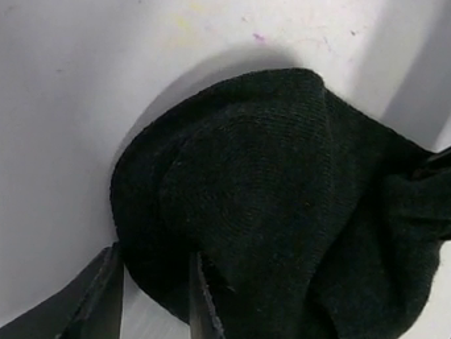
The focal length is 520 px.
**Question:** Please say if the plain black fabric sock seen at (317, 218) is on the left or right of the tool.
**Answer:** Right.

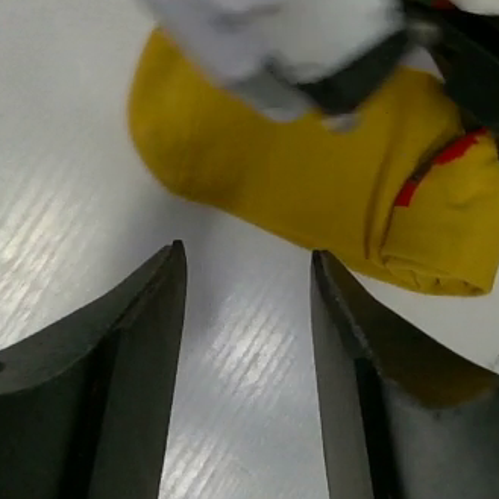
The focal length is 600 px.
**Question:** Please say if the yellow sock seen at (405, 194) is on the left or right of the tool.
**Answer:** Right.

